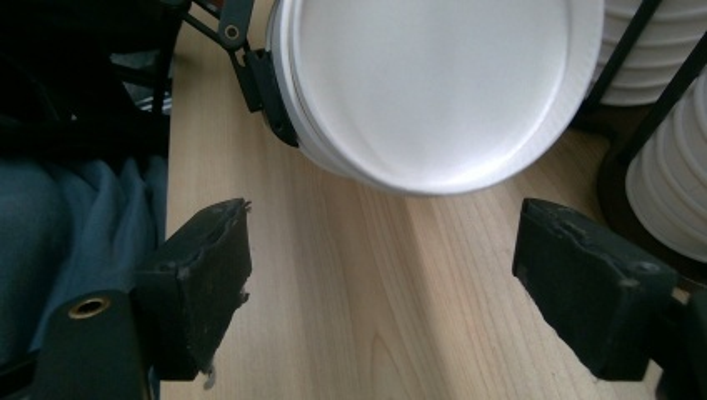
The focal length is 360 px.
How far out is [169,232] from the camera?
0.249 meters

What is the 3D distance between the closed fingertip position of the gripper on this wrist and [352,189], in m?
0.123

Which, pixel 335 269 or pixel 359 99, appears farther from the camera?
pixel 335 269

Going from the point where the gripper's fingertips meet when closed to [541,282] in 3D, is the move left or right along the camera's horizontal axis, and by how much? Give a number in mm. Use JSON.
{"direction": "right", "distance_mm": 36}

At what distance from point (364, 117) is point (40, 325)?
0.762 feet

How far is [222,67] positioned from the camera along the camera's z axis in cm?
31.6

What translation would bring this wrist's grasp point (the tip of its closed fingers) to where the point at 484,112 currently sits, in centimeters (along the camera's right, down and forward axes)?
(3.4, -3.5, 0.6)

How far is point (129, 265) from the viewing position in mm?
222

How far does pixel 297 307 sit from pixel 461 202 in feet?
0.370

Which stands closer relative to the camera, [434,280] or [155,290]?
[155,290]

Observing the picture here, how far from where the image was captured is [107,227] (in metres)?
0.228

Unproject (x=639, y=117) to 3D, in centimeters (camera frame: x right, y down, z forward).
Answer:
(16.1, -4.6, 20.2)

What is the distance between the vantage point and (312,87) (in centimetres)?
11.1

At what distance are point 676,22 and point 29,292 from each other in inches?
14.03

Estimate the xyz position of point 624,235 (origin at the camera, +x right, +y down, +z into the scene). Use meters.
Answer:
(0.135, 0.018, 0.178)

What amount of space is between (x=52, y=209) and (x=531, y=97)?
284mm

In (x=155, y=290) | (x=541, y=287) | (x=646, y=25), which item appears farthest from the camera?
(x=646, y=25)

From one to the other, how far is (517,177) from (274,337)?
0.550 feet

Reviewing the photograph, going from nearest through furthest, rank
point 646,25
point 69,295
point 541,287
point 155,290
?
point 155,290 → point 541,287 → point 646,25 → point 69,295

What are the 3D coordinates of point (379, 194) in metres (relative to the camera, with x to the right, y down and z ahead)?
(0.017, -0.003, 0.228)

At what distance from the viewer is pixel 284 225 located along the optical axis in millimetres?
232

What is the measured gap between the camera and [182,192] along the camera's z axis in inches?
10.33

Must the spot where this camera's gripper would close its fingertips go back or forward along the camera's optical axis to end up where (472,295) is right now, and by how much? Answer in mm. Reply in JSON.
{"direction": "forward", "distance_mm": 77}

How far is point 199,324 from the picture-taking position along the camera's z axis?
0.067 metres

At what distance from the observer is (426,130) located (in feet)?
0.387

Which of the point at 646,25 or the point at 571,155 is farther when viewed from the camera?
the point at 571,155

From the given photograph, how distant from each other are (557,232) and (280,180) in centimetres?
19.5
